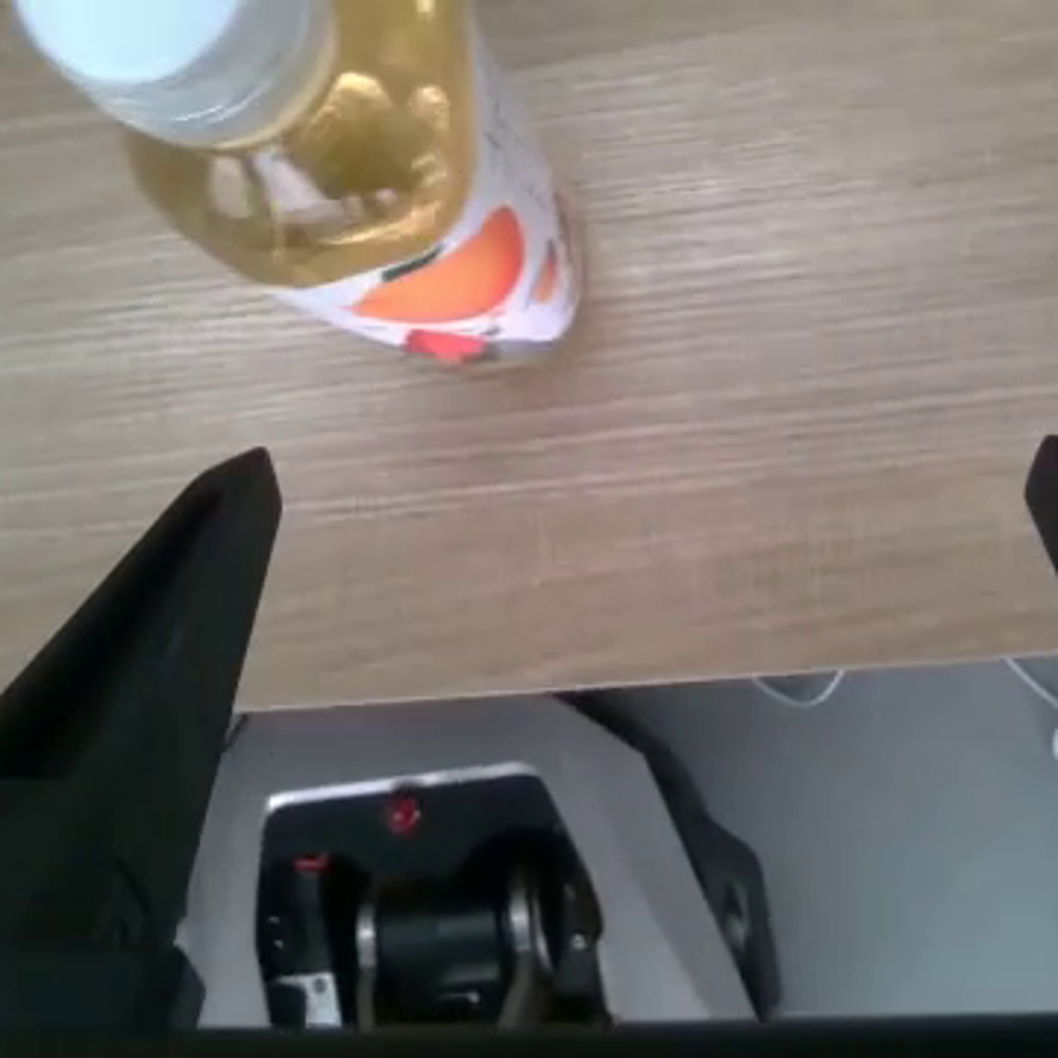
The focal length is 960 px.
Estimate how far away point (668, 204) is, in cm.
27.5
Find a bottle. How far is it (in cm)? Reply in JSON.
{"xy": [330, 148], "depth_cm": 15.3}
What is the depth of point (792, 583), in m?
0.273
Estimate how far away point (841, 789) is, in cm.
94.7
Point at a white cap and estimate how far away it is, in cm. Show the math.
Location: (195, 69)
Edge pixels: (63, 72), (318, 72)
Size in the image = 318 - 63 = 255 px
Actual size ~ 3.4 cm
Distance = focal length * actual size / size in the image = 960 * 3.4 / 255 = 12.8 cm
